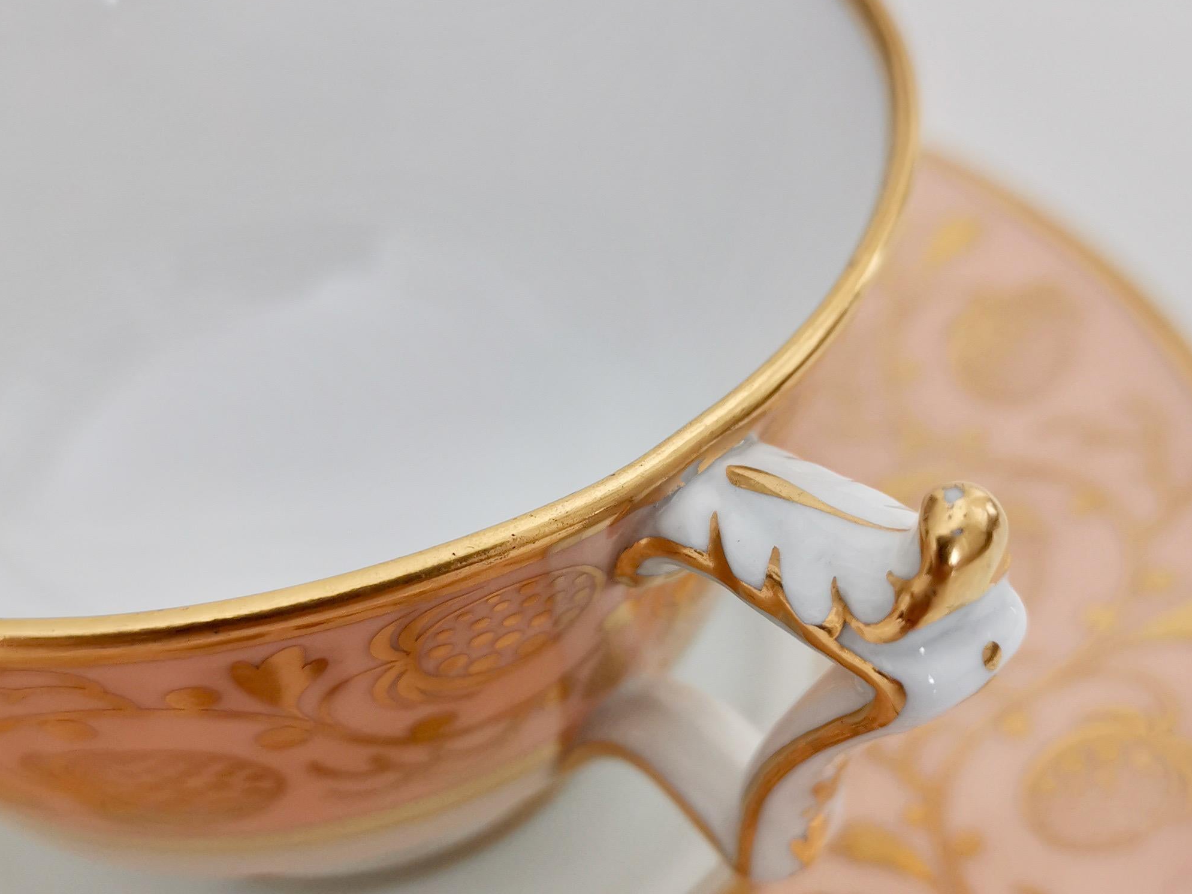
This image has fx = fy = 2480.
Width across the cup handle @ (833, 602), please. (in mm) About 33 mm, judging by the image.
